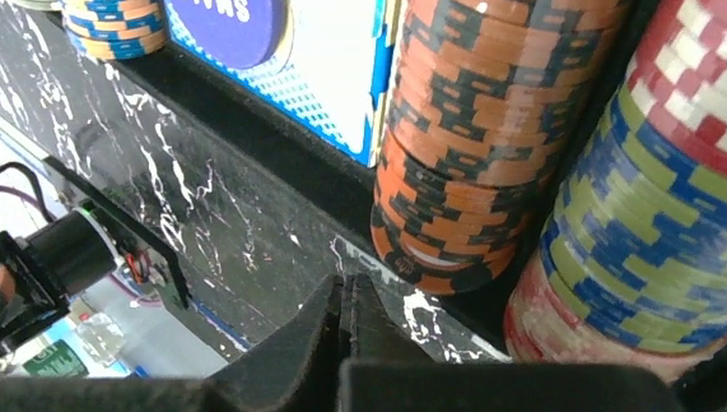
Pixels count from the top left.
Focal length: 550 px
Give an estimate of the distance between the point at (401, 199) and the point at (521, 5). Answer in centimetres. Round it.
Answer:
5cm
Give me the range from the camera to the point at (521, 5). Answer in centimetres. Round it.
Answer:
8cm
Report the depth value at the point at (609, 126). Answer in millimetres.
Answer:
89mm
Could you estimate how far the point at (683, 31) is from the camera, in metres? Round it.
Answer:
0.07m
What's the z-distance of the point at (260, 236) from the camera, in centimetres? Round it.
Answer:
29cm
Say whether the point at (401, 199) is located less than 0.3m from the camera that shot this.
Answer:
yes
